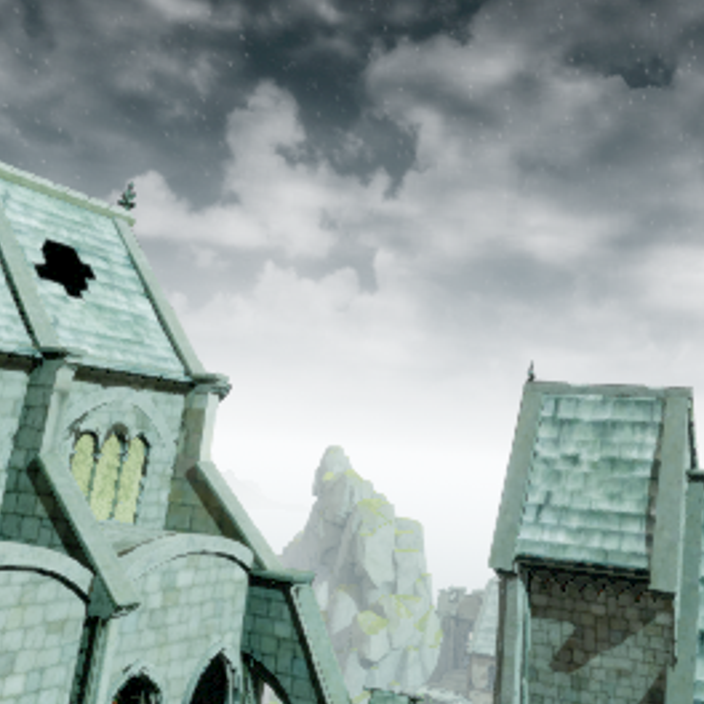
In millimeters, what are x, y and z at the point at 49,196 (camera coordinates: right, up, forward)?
(-9794, 5358, 28667)

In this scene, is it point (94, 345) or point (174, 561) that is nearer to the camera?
point (174, 561)

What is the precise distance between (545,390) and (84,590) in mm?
15602

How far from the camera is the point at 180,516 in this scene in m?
27.5

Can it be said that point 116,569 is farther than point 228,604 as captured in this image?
No

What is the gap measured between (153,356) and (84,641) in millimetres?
8956

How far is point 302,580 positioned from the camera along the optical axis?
25257mm

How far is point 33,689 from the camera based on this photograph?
783 inches

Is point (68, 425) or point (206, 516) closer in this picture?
point (68, 425)

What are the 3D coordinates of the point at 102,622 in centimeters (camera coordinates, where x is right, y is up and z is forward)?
(-520, -549, 2063)

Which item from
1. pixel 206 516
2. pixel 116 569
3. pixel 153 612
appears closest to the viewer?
pixel 116 569

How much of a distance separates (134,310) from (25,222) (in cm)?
426

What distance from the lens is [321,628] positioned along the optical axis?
2520 centimetres

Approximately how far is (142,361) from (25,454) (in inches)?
189

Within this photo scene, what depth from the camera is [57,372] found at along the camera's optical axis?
22673 millimetres

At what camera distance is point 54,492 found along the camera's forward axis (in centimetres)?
2188

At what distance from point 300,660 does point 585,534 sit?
345 inches

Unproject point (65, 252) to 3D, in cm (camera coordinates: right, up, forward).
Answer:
(-991, 381, 3105)

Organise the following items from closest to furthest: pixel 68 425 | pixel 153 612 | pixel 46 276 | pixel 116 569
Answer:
pixel 116 569 → pixel 153 612 → pixel 68 425 → pixel 46 276

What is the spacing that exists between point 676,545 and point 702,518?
2.16 metres

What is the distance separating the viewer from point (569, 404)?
28.8 metres

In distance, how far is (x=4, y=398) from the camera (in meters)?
22.6

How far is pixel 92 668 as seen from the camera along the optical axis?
20.5 metres
